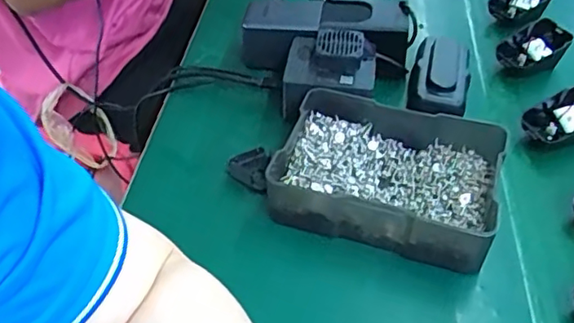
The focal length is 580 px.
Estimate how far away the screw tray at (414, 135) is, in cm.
44.5
